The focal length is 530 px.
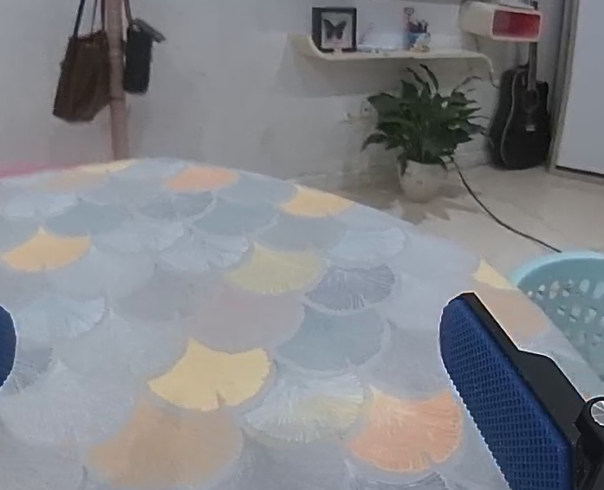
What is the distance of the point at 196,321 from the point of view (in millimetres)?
278

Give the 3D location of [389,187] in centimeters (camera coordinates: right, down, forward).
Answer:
(37.8, -24.0, 227.6)

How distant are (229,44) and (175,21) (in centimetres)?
21.7

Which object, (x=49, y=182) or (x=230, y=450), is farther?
(x=49, y=182)

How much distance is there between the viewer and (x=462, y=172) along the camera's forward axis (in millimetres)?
2491

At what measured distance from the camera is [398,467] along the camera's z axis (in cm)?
20.6

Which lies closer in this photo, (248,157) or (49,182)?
(49,182)

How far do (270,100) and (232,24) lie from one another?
331mm

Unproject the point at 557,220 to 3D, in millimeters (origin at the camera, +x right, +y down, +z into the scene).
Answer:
(1101, -67, 2111)

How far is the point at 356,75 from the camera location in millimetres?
2073

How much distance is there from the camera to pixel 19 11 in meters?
1.409

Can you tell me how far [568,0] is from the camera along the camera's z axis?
2322 millimetres

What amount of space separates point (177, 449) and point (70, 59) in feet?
4.461

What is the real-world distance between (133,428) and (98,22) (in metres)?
1.517

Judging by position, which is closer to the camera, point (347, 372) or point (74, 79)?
point (347, 372)

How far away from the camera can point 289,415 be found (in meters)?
0.228

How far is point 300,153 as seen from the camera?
6.948ft

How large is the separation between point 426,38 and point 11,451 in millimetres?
2257

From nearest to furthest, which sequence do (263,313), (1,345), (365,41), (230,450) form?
(1,345) < (230,450) < (263,313) < (365,41)

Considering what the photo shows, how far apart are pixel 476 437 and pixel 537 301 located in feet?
1.175

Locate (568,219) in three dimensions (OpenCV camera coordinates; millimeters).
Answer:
(1165, -69, 2122)

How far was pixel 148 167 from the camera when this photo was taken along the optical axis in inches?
17.33

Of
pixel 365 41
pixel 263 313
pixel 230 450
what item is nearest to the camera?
pixel 230 450
